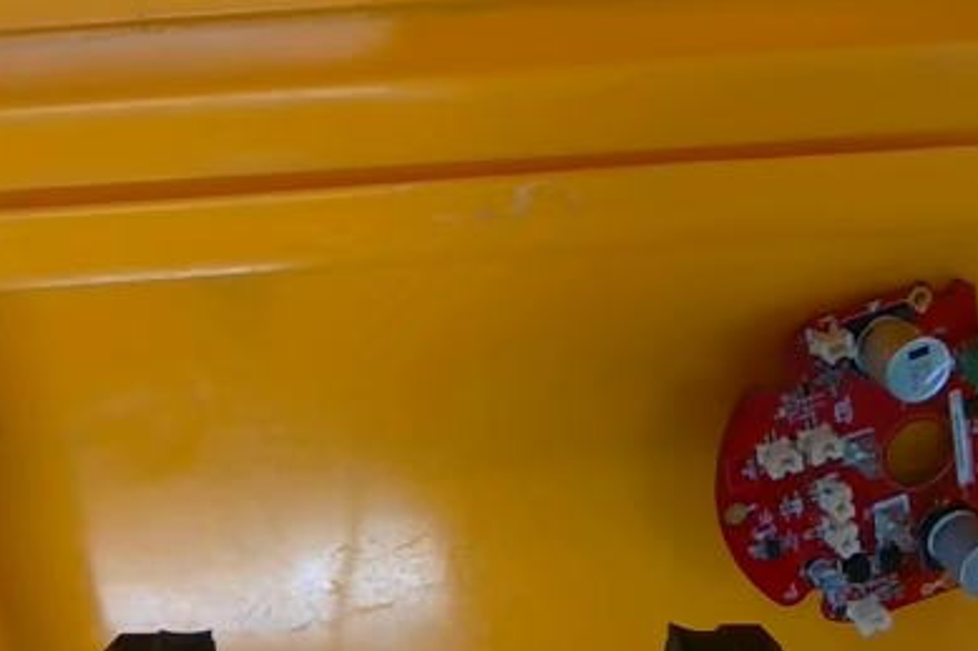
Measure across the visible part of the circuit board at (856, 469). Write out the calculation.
Actual span ≈ 7.4 cm
Edges: (734, 554), (975, 389)
Apparent span = √((975 - 734)² + (554 - 389)²) = 292 px
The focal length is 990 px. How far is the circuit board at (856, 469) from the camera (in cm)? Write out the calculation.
Depth = focal length · actual span / apparent span = 990 · 7.4 / 292 = 25.1 cm
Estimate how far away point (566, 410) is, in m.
0.254
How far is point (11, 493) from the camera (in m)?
0.261
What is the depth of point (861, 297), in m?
0.245
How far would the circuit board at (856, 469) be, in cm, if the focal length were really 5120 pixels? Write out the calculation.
Depth = focal length · actual span / apparent span = 5120 · 7.4 / 292 = 129.8 cm
